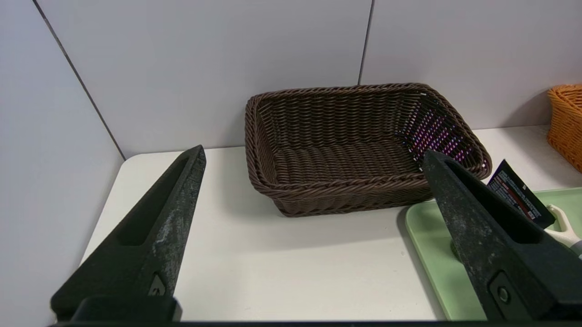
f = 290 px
Input: How far away from the viewer does pixel (179, 32) sit?
Output: Approx. 14.8 inches.
Input: Find the distance between pixel (380, 148) and the camera.
Output: Approx. 19.6 inches.
Input: Check whether the distance from the camera to pixel (273, 165) is below 40 inches.
Output: Yes.
Input: Pixel (364, 264) and pixel (366, 84): which of them is farther from the lens?
Output: Pixel (366, 84).
Input: How far into the scene is pixel (343, 99), counting from the camera?
Output: Approx. 18.1 inches.
